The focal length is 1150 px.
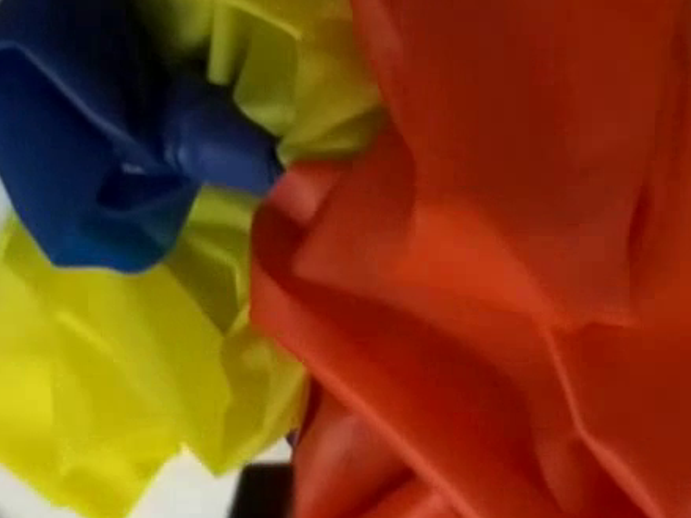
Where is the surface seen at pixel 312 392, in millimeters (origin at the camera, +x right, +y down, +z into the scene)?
(-9, 35, 302)

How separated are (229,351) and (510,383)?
7.9 cm

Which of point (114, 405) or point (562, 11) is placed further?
point (114, 405)

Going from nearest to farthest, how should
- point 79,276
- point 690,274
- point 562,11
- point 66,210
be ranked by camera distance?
point 562,11 < point 690,274 < point 66,210 < point 79,276

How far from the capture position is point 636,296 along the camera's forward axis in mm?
256

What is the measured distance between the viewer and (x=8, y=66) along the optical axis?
0.276m

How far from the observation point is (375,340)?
26.7cm

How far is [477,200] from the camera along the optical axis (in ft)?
0.752

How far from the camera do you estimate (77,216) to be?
0.281m

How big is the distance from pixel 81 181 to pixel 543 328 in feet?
0.378

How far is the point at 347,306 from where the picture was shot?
0.266 m

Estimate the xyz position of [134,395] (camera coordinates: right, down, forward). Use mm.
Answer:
(-61, 40, 334)

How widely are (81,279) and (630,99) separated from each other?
0.534 feet

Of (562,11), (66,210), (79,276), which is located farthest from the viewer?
(79,276)

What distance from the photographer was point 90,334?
0.332 meters

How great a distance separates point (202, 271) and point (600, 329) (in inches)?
4.49

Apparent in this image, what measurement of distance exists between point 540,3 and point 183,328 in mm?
136

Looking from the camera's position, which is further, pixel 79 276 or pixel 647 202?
pixel 79 276

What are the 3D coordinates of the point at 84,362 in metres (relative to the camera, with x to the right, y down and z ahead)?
(-0.076, 0.030, 0.336)

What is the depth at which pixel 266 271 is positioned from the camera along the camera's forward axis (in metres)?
0.266

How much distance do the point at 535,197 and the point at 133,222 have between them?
11.1cm

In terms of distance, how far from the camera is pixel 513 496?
270 millimetres

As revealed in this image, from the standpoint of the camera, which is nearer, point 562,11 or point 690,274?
point 562,11
